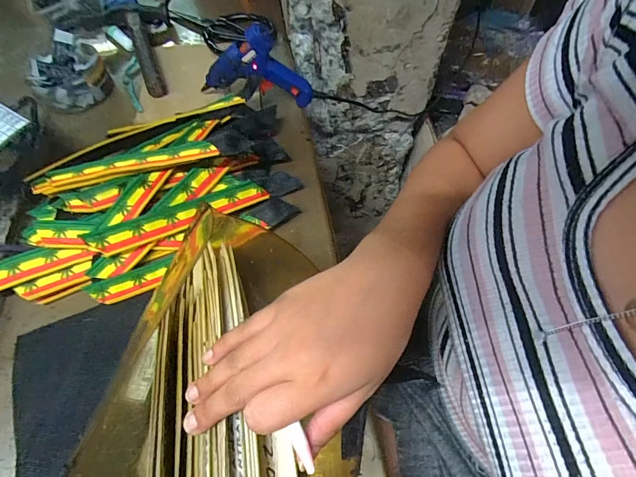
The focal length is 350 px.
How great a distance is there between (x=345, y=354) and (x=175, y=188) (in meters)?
0.27

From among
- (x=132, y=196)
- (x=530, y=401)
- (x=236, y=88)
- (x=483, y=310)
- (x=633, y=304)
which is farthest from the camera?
(x=236, y=88)

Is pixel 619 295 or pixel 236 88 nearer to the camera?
pixel 619 295

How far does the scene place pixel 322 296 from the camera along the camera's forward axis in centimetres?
20.8

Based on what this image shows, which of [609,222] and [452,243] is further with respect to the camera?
[452,243]

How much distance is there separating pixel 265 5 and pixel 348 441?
718 millimetres

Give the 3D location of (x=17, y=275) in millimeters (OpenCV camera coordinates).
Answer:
(-283, 35, 334)

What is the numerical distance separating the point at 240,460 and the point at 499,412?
157 mm

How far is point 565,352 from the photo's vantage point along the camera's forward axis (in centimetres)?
16.9

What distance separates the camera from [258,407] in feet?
0.62

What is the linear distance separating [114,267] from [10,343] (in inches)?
4.38

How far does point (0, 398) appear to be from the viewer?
0.30 m

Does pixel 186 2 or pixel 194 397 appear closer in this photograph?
pixel 194 397

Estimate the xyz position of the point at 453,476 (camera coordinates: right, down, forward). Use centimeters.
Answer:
(14.5, 25.6, 38.0)

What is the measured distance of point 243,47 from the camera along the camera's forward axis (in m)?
0.41

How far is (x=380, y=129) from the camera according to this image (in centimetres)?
60.2

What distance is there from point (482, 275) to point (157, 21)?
619 mm

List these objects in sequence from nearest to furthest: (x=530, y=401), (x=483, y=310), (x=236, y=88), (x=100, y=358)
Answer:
(x=530, y=401)
(x=483, y=310)
(x=100, y=358)
(x=236, y=88)

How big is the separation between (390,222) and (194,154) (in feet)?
0.72

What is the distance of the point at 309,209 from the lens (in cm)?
38.6

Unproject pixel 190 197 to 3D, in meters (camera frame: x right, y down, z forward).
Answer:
(-0.132, -0.043, 0.369)

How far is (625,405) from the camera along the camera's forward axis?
5.67 inches

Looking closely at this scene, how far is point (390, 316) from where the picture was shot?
0.20m
